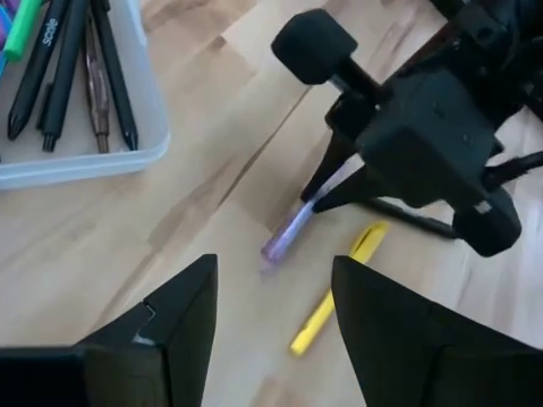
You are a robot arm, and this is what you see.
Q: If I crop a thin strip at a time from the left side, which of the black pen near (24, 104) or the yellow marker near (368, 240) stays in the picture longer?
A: the yellow marker
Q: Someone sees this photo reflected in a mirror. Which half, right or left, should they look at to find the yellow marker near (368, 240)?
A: left
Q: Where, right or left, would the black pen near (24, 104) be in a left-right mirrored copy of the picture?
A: right
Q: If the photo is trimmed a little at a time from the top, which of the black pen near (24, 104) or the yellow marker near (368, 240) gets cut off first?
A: the black pen
